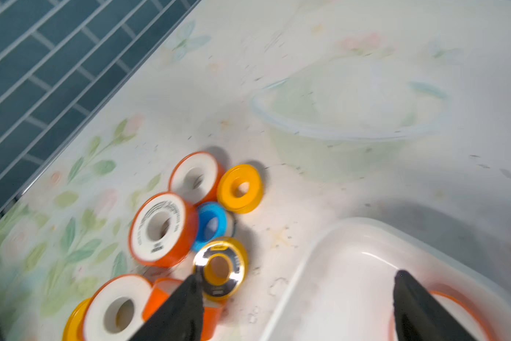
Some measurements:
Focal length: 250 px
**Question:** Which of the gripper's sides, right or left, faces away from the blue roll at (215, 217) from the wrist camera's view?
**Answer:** right

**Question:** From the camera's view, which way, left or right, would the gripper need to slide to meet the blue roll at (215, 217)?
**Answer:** left

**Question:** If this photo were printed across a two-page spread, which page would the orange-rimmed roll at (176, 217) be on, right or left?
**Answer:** left

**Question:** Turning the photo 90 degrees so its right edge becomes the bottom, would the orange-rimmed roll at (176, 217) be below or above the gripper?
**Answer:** above

